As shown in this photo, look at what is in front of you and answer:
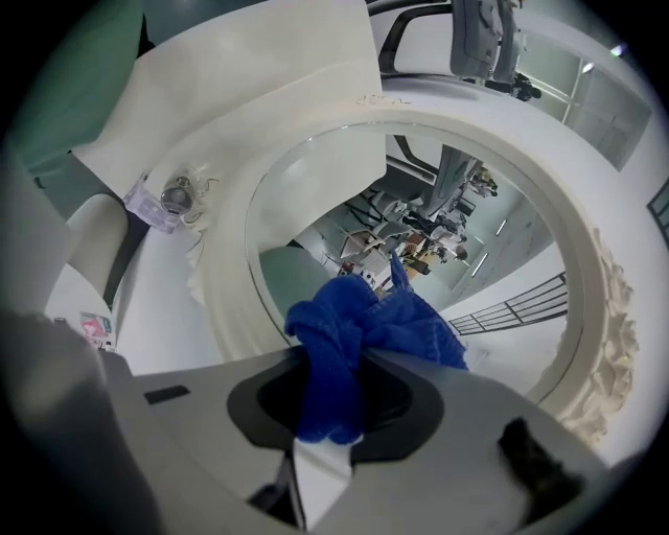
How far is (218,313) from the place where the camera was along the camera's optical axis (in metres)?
0.14

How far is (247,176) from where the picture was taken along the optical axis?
0.840ft

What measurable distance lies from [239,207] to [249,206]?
18 mm

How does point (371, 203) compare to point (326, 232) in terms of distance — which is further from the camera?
point (326, 232)

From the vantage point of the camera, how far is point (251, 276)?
172 millimetres

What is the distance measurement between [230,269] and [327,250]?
2112mm

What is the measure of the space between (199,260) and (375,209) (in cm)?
162.6

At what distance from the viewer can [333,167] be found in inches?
24.39

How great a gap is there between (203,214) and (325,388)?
1.211ft

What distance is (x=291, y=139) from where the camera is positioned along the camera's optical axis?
301 mm

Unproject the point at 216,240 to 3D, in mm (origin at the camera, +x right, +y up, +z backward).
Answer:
(-166, 37, -185)

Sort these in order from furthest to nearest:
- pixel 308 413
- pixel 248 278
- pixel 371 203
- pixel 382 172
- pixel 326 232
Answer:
pixel 326 232
pixel 371 203
pixel 382 172
pixel 248 278
pixel 308 413

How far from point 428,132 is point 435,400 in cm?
44.7

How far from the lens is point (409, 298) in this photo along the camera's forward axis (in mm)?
106

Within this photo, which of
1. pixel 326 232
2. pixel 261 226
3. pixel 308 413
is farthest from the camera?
pixel 326 232

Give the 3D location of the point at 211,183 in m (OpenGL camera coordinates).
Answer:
(-0.271, 0.182, -0.262)

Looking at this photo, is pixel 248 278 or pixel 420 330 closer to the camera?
pixel 420 330

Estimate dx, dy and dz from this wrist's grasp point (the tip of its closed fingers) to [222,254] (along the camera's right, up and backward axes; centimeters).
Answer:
(-14.3, 7.1, -7.2)

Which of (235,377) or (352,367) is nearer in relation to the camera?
(235,377)

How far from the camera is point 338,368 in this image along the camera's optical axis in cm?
8.7

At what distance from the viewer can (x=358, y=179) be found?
30.03 inches

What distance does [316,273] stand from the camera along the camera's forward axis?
0.84 metres

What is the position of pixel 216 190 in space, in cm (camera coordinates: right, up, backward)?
(-25.2, 16.2, -26.3)

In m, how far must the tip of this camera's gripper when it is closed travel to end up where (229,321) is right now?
0.11

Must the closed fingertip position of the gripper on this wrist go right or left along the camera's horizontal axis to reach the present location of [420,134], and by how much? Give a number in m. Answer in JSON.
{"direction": "right", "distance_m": 0.199}

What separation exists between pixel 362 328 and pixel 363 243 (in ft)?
6.43

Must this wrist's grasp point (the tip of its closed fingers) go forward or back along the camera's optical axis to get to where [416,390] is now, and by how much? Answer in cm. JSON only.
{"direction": "back", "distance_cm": 5.4}
